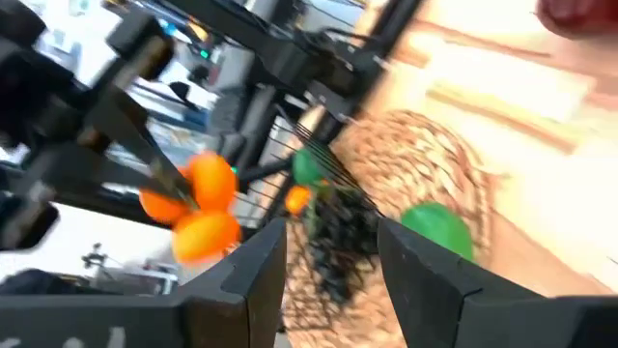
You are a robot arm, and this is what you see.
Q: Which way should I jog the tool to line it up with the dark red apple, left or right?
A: I'm going with right.
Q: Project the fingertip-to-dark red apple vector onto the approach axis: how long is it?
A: About 16.8 centimetres.
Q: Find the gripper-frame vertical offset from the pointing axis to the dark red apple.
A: About 8.5 centimetres up.
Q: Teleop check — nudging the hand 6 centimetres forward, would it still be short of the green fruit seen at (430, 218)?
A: Yes
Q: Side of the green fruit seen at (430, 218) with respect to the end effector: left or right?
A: That's right.
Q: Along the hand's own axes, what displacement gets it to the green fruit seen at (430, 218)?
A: Move 9.8 centimetres right, 7.5 centimetres down and 14.7 centimetres forward.
